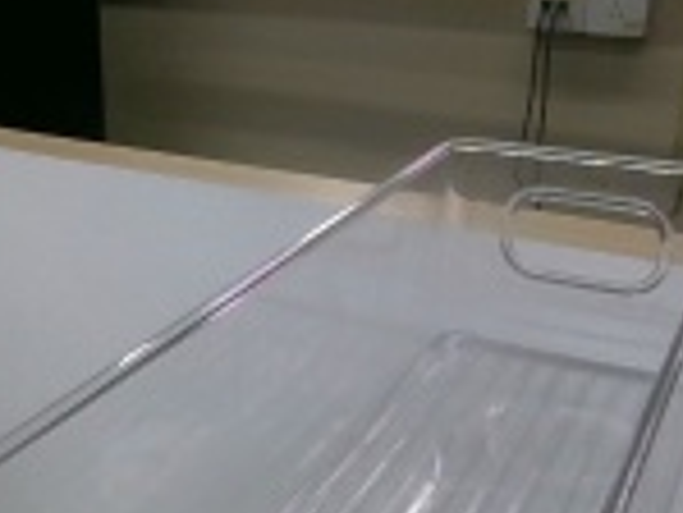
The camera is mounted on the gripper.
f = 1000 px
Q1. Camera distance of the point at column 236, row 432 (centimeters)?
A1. The depth is 23.2cm.

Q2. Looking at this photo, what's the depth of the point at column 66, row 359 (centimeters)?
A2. About 35.3cm from the camera.

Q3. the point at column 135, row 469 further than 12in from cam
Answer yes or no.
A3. No.

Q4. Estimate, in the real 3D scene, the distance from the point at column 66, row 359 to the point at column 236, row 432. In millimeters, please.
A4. I'd say 141mm.

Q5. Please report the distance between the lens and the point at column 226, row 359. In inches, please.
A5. 8.7in.

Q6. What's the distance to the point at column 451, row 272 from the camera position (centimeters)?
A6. 35.5cm, roughly.

